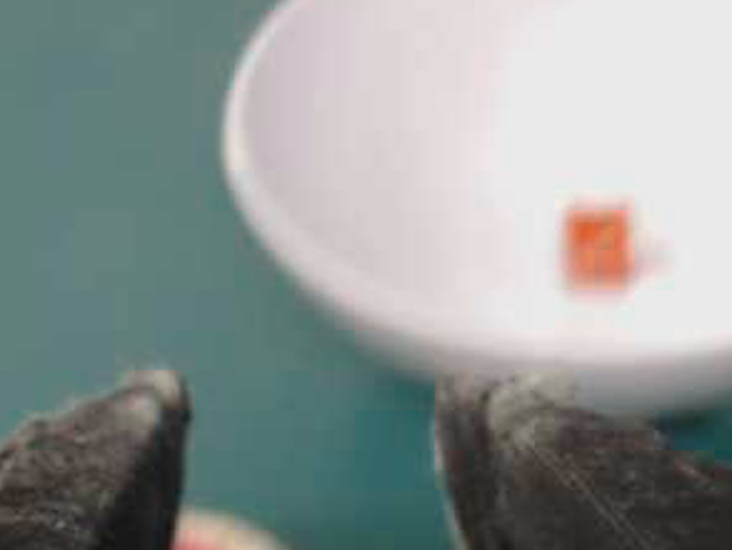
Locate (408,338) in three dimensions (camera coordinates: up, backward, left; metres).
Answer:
(-0.011, -0.289, -0.007)

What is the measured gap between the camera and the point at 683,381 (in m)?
0.279

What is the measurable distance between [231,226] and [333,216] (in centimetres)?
6.8

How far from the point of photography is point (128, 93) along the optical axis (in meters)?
0.458

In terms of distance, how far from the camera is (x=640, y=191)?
385mm

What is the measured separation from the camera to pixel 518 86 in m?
0.392

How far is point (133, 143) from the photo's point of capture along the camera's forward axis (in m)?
0.440

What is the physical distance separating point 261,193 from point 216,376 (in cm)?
6.7

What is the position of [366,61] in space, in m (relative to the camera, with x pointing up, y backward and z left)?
(0.048, -0.373, 0.000)

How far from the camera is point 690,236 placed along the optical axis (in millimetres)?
375

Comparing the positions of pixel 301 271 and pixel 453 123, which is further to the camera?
pixel 453 123

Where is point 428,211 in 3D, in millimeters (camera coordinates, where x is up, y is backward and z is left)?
(14, -374, -14)

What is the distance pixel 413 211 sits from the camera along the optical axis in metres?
0.371

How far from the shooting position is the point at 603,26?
0.390 meters

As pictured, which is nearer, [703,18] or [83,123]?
[703,18]

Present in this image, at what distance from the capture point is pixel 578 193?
386mm

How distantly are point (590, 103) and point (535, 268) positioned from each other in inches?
1.84

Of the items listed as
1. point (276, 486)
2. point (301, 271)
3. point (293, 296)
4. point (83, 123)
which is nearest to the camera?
point (301, 271)

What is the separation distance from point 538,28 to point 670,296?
73mm

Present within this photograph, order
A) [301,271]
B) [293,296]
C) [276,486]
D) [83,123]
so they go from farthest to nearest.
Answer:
[83,123] > [293,296] > [276,486] > [301,271]

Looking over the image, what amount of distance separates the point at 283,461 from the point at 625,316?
0.081 metres

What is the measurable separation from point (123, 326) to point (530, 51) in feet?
0.382

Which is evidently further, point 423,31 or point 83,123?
point 83,123
